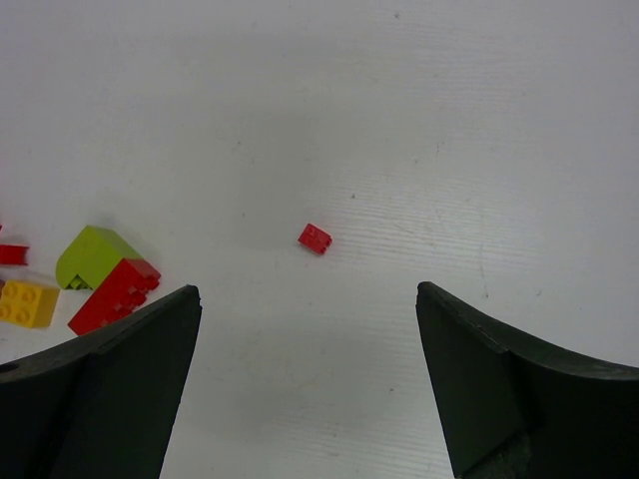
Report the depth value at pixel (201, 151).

31.8 cm

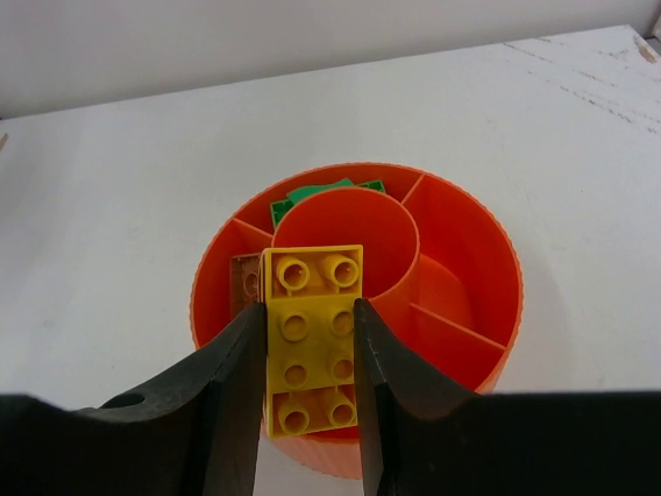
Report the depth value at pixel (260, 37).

48.3 cm

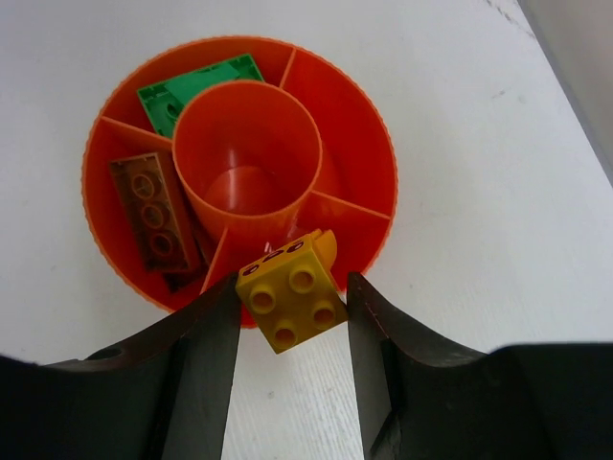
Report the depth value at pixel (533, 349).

3.4 cm

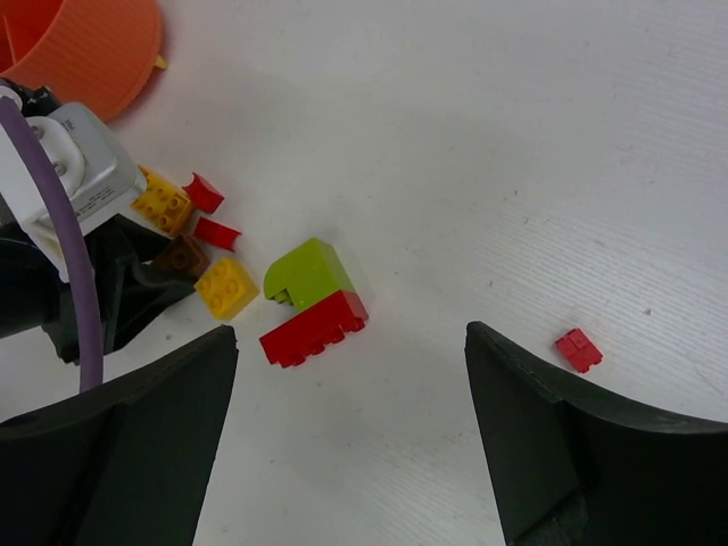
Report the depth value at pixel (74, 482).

6.7 cm

